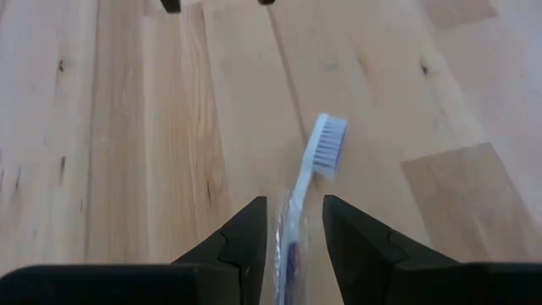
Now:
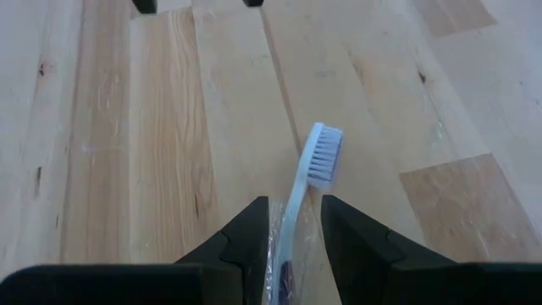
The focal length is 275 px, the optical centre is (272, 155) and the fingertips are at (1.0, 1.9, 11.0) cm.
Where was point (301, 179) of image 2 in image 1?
[307, 166]
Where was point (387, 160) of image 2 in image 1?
[389, 149]
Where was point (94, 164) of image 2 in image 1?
[113, 154]
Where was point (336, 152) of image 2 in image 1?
[340, 141]
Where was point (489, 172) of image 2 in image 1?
[488, 161]
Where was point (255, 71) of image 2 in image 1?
[263, 65]
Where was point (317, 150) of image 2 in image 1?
[322, 139]
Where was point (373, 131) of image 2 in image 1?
[376, 121]
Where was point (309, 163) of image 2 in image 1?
[314, 151]
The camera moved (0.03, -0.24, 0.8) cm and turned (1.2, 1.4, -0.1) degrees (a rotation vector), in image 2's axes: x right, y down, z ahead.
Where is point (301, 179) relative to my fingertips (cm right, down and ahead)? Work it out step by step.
Match in image 1: (307, 166)
Lens distortion: small
Corrected for the turn = (307, 166) rotated by (-1.2, -1.4, 0.1) degrees = (300, 172)
Parallax in y = 172 - 179 = -7 px, too small to triangulate
Depth ~ 12.6 cm
Right of the camera = (x - centre x) * depth / focal length = (301 - 272) * 12.6 / 275 = 1.3 cm
Down from the camera = (y - centre y) * depth / focal length = (179 - 155) * 12.6 / 275 = 1.1 cm
From the fingertips = (right, down, depth) - fingertips = (1.3, 1.1, 12.6) - (1.0, 1.9, 11.0) = (0.3, -0.8, 1.6) cm
Is that point where the fingertips would close? no
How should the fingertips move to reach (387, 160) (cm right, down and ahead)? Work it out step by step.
Match in image 1: (389, 149)
Lens distortion: small
Corrected for the turn = (389, 149) rotated by (-1.2, -1.4, 0.1) degrees = (381, 155)
Parallax in x = 381 - 387 = -6 px, too small to triangulate
Depth ~ 13.3 cm
Right of the camera = (x - centre x) * depth / focal length = (387 - 272) * 13.3 / 275 = 5.6 cm
Down from the camera = (y - centre y) * depth / focal length = (160 - 155) * 13.3 / 275 = 0.2 cm
From the fingertips = (right, down, depth) - fingertips = (5.6, 0.2, 13.3) - (1.0, 1.9, 11.0) = (4.6, -1.7, 2.3) cm
Is that point where the fingertips would close? no
